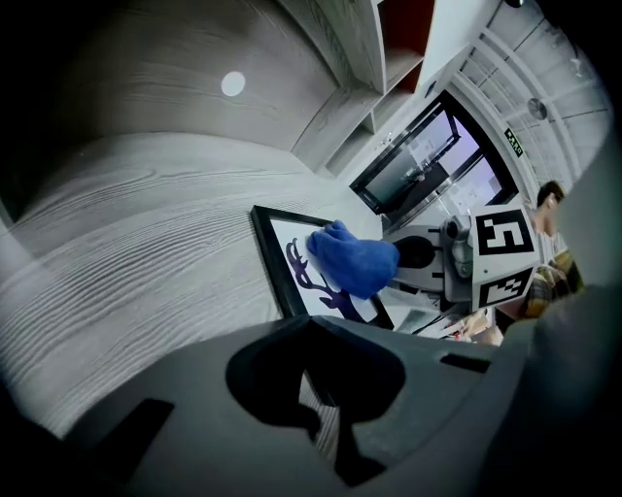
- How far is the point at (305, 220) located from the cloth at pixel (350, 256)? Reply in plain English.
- About 9.0 centimetres.
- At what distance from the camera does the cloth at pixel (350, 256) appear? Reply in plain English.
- I'd say 15.1 centimetres.
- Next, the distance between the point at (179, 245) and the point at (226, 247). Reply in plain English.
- Estimated: 3.9 centimetres.
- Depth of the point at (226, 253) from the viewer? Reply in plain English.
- 11.5 centimetres or so.
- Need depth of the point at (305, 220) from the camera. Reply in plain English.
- Roughly 20.8 centimetres from the viewpoint.
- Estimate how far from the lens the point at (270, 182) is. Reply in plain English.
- 24.0 centimetres or so.
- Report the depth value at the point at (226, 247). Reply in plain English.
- I'd estimate 11.9 centimetres.
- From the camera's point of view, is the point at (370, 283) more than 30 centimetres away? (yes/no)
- no
